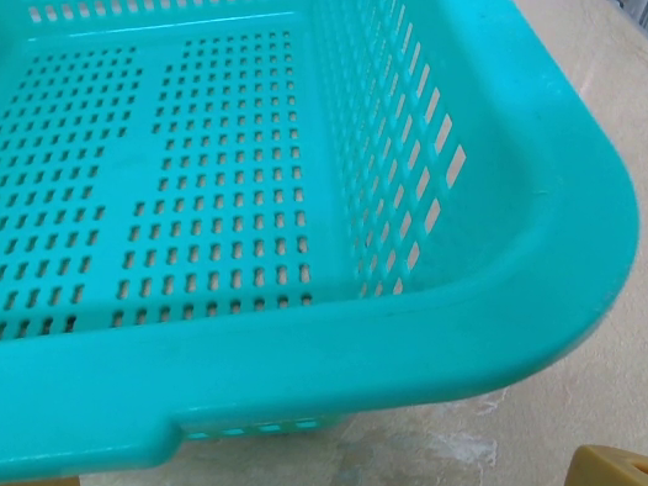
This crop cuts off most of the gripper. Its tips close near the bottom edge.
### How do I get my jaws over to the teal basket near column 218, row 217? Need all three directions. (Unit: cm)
4.5 cm to the left / 0.5 cm up / 13.7 cm forward.

